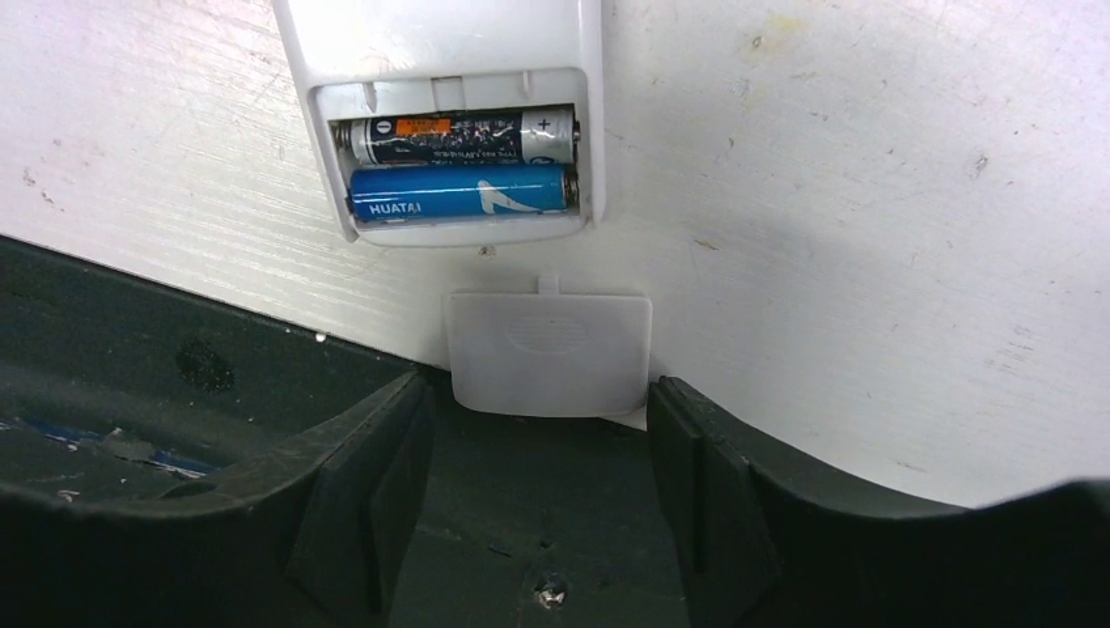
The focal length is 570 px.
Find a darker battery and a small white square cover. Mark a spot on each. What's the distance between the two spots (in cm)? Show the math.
Darker battery: at (525, 136), depth ≈ 10.2 cm
Small white square cover: at (549, 349), depth ≈ 14.3 cm
Offset across the image ≈ 4.1 cm
Depth offset = 14.3 − 10.2 = 4.1 cm
Total distance = √(offset across the image² + depth offset²) = √(4.1² + 4.1²) = 5.8 cm
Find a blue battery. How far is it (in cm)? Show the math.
Pixel: (422, 190)
Opposite edges: (349, 195), (576, 185)
Apparent size = √((576 − 349)² + (195 − 185)²) = 227 px
Actual size ≈ 4.4 cm
Distance from the camera = focal length × actual size ÷ apparent size = 570 × 4.4 ÷ 227 = 11.0 cm
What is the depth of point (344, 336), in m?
0.14
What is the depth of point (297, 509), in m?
0.07
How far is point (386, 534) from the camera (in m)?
0.11
